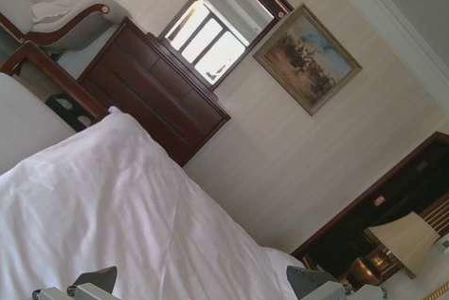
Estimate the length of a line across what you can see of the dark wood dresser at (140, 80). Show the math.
True span ≈ 112.7 cm
Opposite edges: (103, 48), (206, 139)
Span in pixels = √((206 - 103)² + (139 - 48)²) = 137 px
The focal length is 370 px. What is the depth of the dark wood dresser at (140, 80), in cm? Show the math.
Depth = focal length · true span / span in pixels = 370 · 112.7 / 137 = 304.4 cm
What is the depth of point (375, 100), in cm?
348.7
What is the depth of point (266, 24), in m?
3.29
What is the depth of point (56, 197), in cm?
80.3
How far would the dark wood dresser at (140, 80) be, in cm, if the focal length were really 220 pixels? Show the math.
Depth = focal length · true span / span in pixels = 220 · 112.7 / 137 = 181.0 cm
